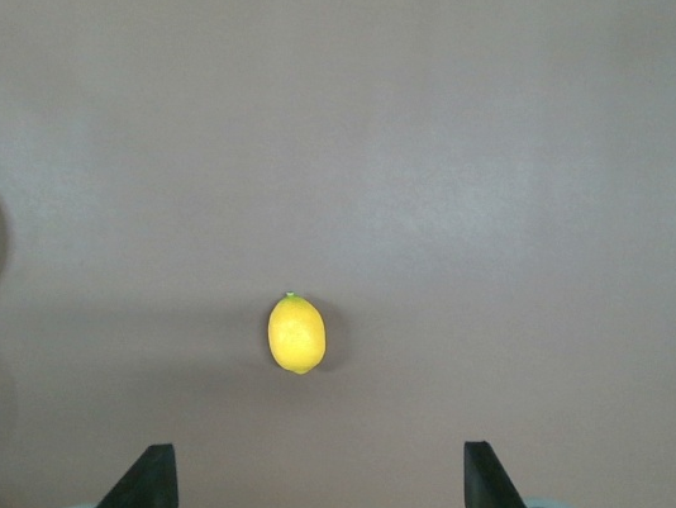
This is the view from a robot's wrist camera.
camera to point (174, 316) distance pls
Report lengths in cm. 59.3 centimeters
Tell me the distance from the viewpoint to point (595, 260). Report lengths in cm. 56.2 centimeters
At what distance from the camera does point (417, 501) appear? Report lengths in cm. 57.6 centimeters
From where this photo was taken, how far away is point (594, 180)? Report lengths in cm. 56.2 centimeters
Give the depth of point (390, 27) relative to the camera. Report lengths in cm. 57.6 centimeters
How far off is point (567, 88) from whoever took this picture? Report lengths in cm. 56.4 centimeters
Is point (589, 502) more distant from the camera than 100 centimeters? (Y/N) N
How far is point (567, 88) away from point (390, 27)? Report lengths in cm. 21.8 centimeters
